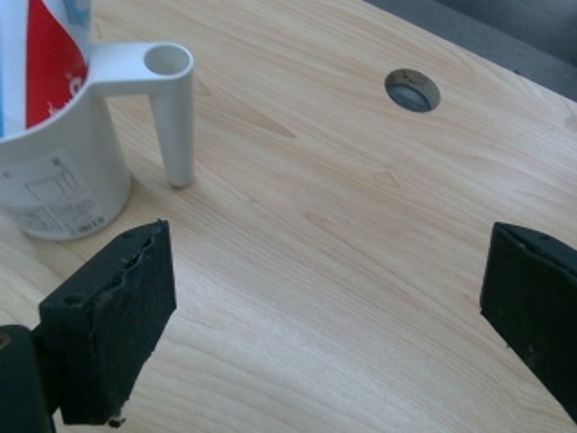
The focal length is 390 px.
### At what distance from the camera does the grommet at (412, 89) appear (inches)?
13.4 inches

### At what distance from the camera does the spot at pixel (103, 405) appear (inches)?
2.6 inches

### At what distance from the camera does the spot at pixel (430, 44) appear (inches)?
14.3 inches

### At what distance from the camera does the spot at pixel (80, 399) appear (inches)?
2.6 inches

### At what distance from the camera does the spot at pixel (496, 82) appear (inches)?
14.0 inches

